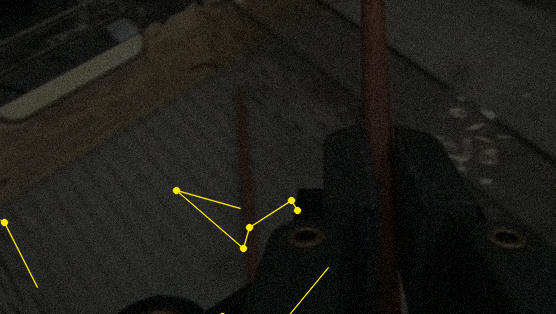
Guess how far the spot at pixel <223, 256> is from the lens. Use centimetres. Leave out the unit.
23.6
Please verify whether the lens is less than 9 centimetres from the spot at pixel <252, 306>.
yep
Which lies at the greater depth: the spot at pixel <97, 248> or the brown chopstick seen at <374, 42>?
spot at pixel <97, 248>
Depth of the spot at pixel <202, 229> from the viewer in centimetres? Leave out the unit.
24.6
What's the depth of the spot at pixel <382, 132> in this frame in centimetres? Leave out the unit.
9.0
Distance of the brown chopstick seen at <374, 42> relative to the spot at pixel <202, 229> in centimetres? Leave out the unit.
17.2
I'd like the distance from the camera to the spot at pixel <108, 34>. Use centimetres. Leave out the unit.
26.1
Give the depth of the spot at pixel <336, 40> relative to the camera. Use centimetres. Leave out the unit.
22.9
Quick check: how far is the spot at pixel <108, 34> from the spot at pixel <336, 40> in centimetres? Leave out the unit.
12.7
